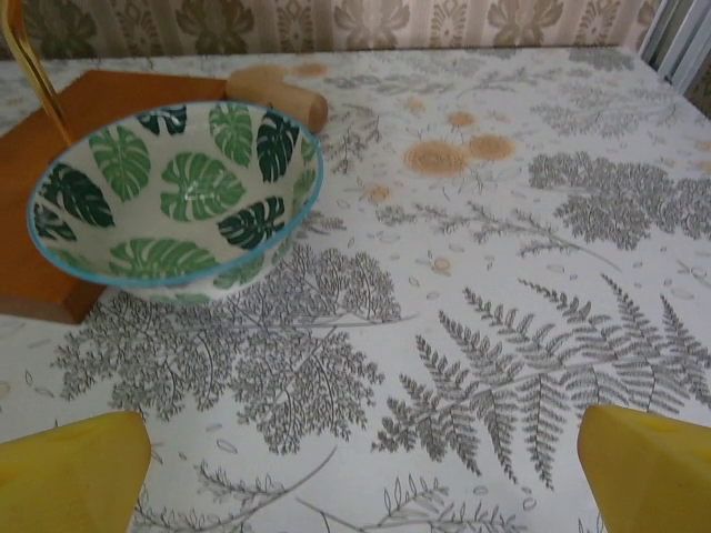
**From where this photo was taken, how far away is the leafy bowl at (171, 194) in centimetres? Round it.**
23 centimetres

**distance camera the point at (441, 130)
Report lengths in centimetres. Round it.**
31 centimetres

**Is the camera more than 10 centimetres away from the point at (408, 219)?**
yep

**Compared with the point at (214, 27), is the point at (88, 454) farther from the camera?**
nope

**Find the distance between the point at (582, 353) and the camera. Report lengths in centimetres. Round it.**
19 centimetres

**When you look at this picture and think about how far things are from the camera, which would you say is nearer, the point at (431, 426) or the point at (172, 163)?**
the point at (431, 426)

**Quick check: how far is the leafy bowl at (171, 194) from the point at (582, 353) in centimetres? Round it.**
22 centimetres

